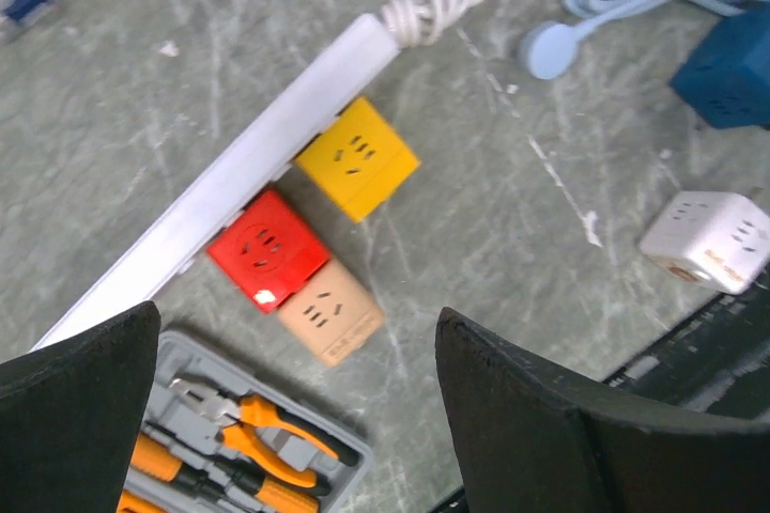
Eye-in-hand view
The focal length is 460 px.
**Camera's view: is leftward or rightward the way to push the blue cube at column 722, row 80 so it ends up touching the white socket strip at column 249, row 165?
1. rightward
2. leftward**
2

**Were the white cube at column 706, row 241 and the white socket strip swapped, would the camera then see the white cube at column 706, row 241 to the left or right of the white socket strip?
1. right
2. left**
2

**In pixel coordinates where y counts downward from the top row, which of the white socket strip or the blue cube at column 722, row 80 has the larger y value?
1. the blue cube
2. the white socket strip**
2

